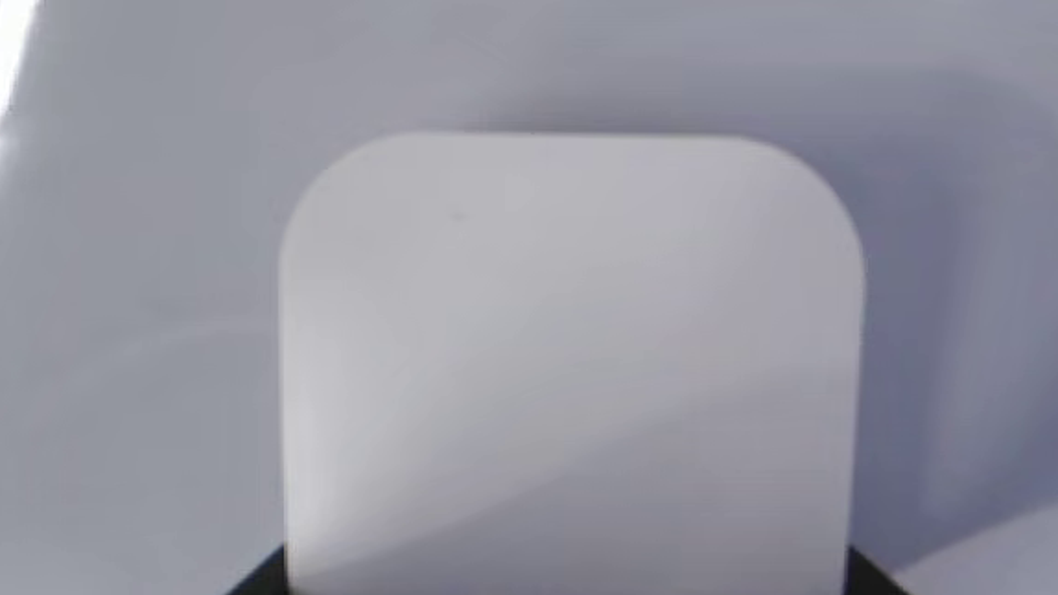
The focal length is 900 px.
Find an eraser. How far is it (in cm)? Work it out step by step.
Pixel: (564, 400)
Edge pixels: (284, 504), (848, 504)
Size in the image = 848 − 284 = 564 px
Physical size ≈ 6.1 cm
Distance = focal length × physical size / size in the image = 900 × 6.1 / 564 = 9.7 cm
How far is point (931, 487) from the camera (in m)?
0.14
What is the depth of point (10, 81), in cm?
12.8
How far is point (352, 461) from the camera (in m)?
0.10
